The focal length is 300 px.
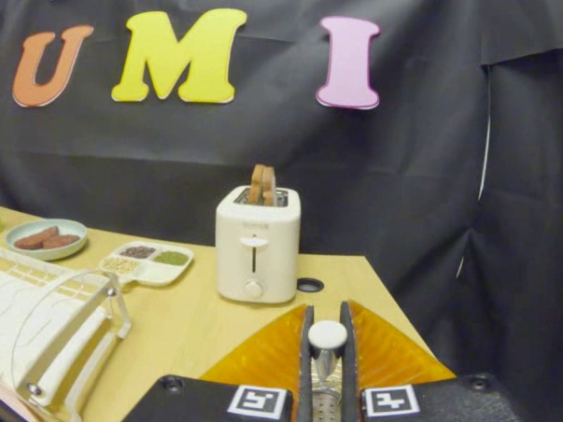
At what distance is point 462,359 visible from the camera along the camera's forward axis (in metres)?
0.674

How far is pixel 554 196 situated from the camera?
454mm

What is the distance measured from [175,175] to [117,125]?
0.236 metres

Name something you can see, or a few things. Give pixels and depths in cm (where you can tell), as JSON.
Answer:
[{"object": "spoon", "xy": [327, 337]}, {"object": "white dish rack", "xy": [3, 306]}, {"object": "perforated basket", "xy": [326, 414]}, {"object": "toaster", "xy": [257, 245], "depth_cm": 38.8}]

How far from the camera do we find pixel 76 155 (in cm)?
69.8

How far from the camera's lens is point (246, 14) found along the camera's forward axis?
25.05 inches

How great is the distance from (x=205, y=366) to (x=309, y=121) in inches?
24.86

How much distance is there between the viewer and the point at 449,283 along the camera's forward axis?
0.783 metres

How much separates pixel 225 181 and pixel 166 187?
6.21 inches

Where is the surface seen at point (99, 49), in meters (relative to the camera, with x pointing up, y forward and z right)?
(0.511, 0.631, -0.568)

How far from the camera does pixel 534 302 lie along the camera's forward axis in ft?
1.535

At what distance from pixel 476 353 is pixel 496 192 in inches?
20.96

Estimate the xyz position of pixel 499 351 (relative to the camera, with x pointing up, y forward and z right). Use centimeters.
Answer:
(-44.1, 53.7, 53.4)

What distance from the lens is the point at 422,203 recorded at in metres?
0.738

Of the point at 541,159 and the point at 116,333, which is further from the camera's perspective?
the point at 541,159

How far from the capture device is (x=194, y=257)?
1.942 feet

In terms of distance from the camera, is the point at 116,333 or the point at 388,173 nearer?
the point at 116,333

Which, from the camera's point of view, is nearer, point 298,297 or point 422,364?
point 422,364
